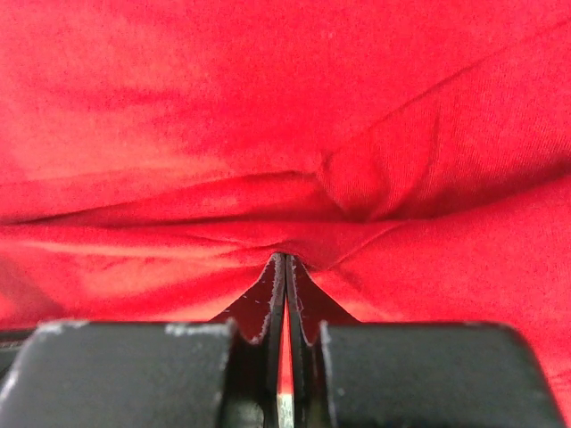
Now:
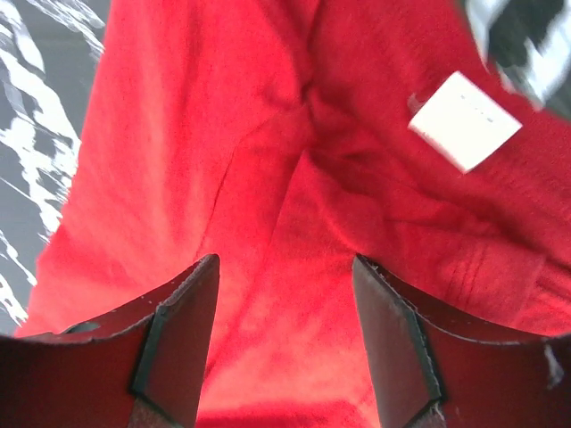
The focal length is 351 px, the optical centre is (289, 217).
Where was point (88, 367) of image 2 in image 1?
on the gripper
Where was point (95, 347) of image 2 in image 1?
on the gripper
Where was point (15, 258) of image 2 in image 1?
out of view
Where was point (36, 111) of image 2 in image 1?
out of view
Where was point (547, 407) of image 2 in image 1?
on the gripper
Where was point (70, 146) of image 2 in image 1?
out of view
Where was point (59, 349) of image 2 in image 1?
on the gripper
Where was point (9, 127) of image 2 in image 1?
out of view
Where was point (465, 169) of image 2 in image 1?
out of view
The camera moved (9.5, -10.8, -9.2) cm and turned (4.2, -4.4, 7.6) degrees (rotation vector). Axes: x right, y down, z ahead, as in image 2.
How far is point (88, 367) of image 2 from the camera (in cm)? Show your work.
Match in image 1: it moves with the camera, so can't triangulate
Depth ≈ 5.4 cm
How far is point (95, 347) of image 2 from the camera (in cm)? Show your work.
Match in image 1: it moves with the camera, so can't triangulate
Depth ≈ 5.6 cm
